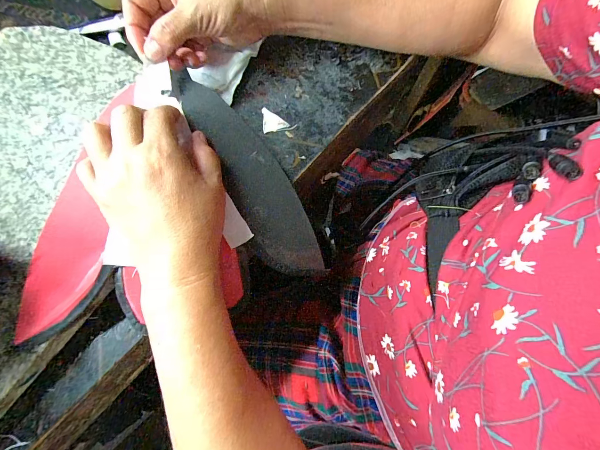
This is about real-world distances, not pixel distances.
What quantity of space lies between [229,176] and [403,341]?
0.216 meters

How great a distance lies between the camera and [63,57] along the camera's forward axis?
28.2 cm

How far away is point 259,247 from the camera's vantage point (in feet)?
0.815

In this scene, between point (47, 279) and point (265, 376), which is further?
point (265, 376)

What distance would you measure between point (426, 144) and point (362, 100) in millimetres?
790

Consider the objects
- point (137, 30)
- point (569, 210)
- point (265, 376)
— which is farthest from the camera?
point (265, 376)

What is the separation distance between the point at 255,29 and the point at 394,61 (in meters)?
0.137

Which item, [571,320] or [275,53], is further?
[275,53]

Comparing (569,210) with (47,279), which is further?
(47,279)

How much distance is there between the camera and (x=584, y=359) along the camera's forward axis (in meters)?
0.145

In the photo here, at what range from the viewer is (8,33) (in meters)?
0.290

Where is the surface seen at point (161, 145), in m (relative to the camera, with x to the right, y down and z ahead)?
(-0.090, -0.052, 0.195)

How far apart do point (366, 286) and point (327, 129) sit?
16.6cm

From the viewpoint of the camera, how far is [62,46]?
0.935ft

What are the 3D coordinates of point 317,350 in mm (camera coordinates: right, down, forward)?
(21, 157, 373)

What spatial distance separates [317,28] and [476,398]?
1.003 ft

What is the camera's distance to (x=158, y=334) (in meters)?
0.186

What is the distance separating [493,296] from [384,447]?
248 millimetres

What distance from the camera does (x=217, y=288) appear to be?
0.655ft

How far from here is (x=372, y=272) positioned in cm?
31.8

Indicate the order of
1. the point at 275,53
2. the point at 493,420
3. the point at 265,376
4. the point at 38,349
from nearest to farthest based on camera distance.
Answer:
1. the point at 493,420
2. the point at 38,349
3. the point at 275,53
4. the point at 265,376

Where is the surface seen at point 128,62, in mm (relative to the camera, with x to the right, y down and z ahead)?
(-160, -152, 280)

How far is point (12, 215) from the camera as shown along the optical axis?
240 mm
